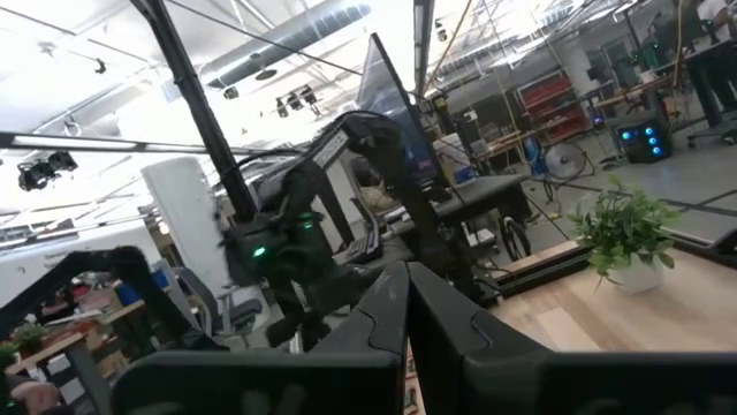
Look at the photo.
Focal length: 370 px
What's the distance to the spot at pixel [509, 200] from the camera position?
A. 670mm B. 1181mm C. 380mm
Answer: B
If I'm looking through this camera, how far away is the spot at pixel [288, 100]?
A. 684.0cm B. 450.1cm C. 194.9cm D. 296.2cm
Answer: B
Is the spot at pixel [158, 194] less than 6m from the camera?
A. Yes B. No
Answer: A
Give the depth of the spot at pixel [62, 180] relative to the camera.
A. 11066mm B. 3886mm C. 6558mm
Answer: B
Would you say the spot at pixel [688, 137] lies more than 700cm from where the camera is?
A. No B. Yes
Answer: A
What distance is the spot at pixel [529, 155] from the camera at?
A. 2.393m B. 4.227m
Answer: B
